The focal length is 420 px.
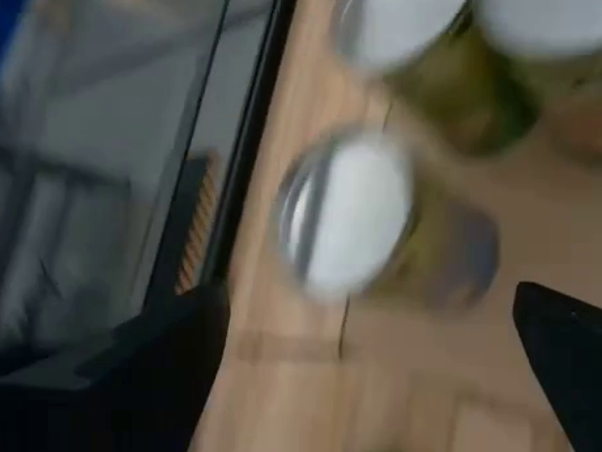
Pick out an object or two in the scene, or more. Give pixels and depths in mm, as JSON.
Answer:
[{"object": "blurred silver-topped can", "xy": [348, 227], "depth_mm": 151}]

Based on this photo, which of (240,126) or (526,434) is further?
(240,126)

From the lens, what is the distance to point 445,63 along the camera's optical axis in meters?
0.154

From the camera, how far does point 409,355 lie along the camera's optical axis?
0.225 metres

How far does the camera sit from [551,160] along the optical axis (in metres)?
0.197

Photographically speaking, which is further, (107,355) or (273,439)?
(273,439)

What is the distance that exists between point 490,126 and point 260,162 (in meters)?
0.259

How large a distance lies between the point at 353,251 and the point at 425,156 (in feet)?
0.411

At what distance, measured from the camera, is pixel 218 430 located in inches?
14.21

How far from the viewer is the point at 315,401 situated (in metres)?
0.305

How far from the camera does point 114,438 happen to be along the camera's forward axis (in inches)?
2.48

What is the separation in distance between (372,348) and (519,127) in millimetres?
144

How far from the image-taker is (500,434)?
0.223 metres

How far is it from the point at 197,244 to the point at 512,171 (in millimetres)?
305

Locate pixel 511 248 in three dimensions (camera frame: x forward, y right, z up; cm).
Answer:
(19.9, 10.4, -1.1)

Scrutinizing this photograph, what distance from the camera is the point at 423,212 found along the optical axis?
14.4 centimetres

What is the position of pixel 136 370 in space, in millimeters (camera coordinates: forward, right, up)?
(68, -25, -22)

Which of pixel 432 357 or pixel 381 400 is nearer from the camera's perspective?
pixel 432 357
